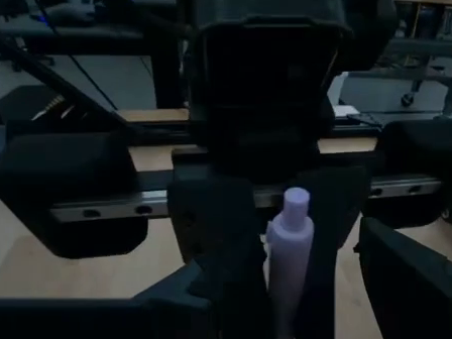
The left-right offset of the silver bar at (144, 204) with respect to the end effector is 6.0 centimeters left.
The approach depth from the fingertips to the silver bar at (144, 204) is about 2.0 centimeters.
